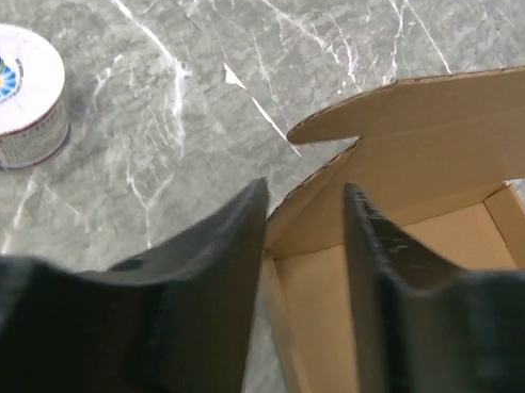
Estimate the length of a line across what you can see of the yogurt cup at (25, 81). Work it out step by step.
Real size ≈ 7.9 cm
Edge pixels: (25, 30), (25, 167)
Size in pixels = 167 - 30 = 137 px
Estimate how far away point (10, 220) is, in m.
0.241
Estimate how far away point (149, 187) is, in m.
0.273
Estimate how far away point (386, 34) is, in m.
0.411
